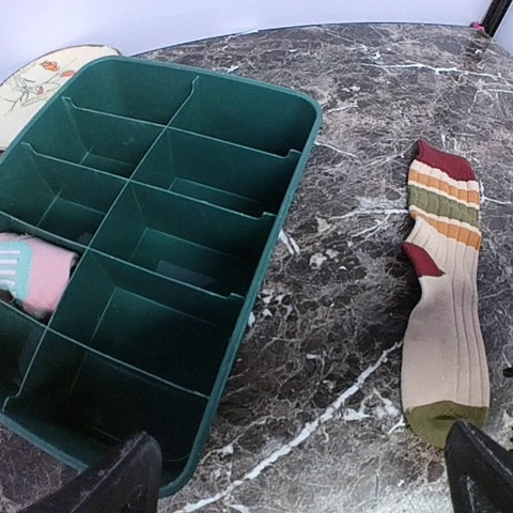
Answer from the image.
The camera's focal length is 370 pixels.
Would the sock at <446, 382> be on the left or right hand side of a person facing the camera head-on? Answer: left
Of the two sideways gaps around the green compartment box at <158, 170>, is the gap to the left border the larger one? Answer: no
Suppose a camera move to centre the sock at <446, 382> is too large. Which side of centre will the sock at <446, 382> end up on, left or right? Answer: left
